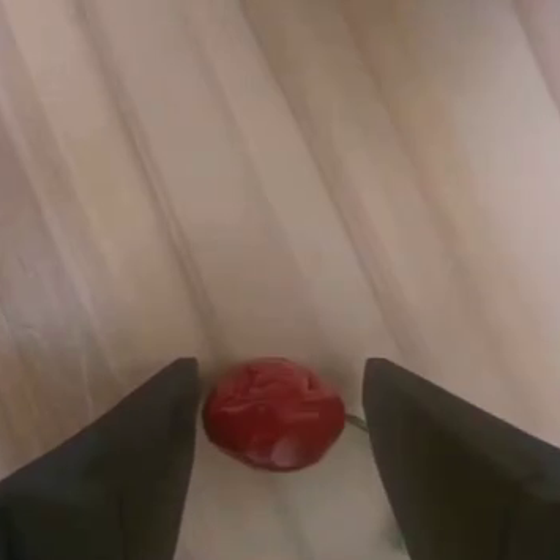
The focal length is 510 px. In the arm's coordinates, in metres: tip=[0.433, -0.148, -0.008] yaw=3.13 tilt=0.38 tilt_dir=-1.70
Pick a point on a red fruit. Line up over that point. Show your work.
Red fruit: at (272, 407)
Where the gripper would land: (287, 373)
Gap right in the picture ≈ -0.005 m
Gap up in the picture ≈ -0.004 m
Picture right, in the arm's axes = (cos(yaw), sin(yaw)) = (cos(3.13), sin(3.13)) = (-1.000, 0.012)
Picture up, in the arm's axes = (-sin(yaw), cos(yaw)) = (-0.012, -1.000)
Move = gap right × picture right + gap up × picture up = -0.005 × (-1.000, 0.012) + (-0.004) × (-0.012, -1.000) = (0.005, 0.004) m
Goal = tip + move = (0.433, -0.148) + (0.005, 0.004) = (0.438, -0.144) m
Length of the move = √(0.005² + 0.004²) = 0.006 m
Already lined up (within 0.02 m)? 0.006 < 0.02, so yes
